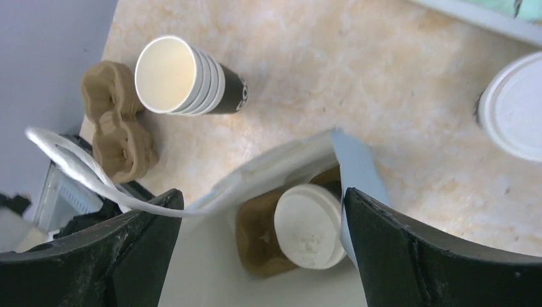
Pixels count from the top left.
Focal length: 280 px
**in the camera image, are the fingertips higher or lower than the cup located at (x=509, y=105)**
lower

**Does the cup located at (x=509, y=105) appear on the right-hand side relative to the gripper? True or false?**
true

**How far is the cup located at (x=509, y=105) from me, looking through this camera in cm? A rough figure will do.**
22 cm

